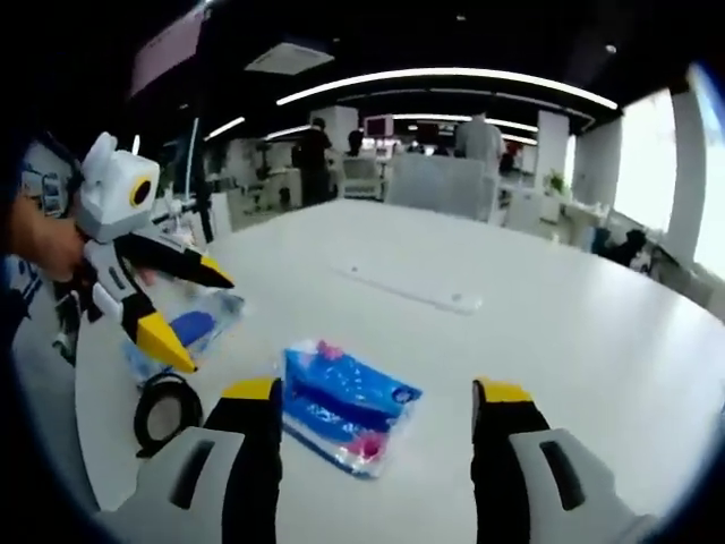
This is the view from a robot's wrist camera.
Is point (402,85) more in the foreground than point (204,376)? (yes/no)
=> No
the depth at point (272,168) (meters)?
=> 4.46
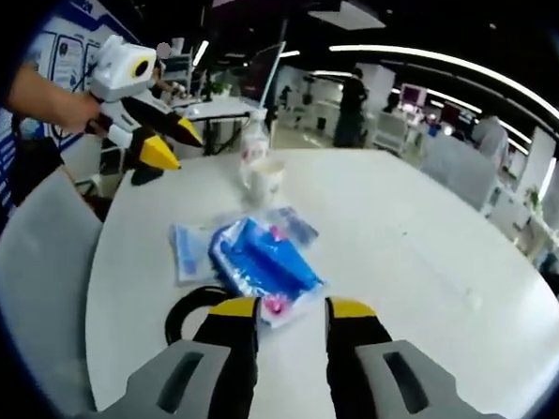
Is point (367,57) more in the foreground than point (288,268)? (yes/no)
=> No
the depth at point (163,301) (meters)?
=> 0.20
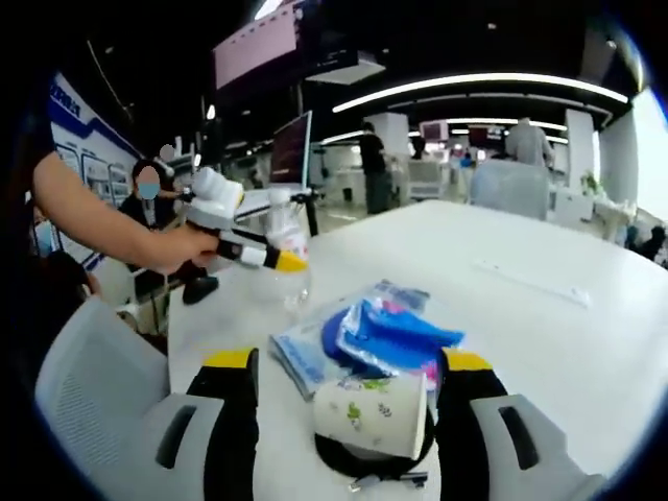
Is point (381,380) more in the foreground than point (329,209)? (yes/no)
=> Yes
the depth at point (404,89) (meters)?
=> 3.32
